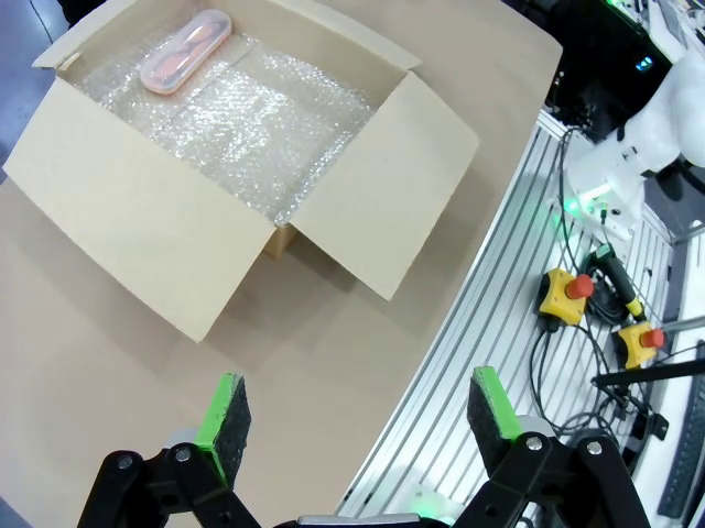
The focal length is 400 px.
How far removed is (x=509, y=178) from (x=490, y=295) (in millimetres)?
208

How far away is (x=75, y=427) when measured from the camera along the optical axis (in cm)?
34.7

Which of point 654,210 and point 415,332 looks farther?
point 654,210

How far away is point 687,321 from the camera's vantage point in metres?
0.664

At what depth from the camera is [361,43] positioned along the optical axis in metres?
0.435

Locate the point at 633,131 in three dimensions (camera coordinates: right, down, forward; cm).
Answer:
(51.7, -25.4, 57.3)

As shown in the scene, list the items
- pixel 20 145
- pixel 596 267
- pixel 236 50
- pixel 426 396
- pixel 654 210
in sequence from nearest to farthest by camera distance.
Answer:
pixel 20 145, pixel 236 50, pixel 426 396, pixel 596 267, pixel 654 210

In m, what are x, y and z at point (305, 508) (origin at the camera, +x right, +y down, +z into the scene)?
(-0.050, 0.260, 0.380)

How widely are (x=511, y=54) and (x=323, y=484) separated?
75.8 centimetres

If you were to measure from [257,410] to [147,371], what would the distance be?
12.8 cm

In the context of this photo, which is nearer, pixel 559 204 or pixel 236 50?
pixel 236 50

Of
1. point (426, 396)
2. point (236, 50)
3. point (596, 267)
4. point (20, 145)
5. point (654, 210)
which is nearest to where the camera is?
point (20, 145)

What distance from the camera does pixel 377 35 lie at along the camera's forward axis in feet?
1.498

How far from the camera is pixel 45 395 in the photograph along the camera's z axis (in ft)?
1.135

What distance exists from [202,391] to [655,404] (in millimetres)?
854

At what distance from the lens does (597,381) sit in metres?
0.606

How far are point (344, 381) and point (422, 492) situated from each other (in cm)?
27.2

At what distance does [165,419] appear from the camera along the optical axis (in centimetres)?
37.5

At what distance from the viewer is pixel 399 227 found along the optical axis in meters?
0.388

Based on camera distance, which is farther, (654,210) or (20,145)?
(654,210)

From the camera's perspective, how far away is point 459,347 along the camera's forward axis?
0.615 metres

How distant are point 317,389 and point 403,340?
0.113 meters

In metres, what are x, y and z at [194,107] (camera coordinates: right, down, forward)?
(-0.207, -0.214, 0.467)
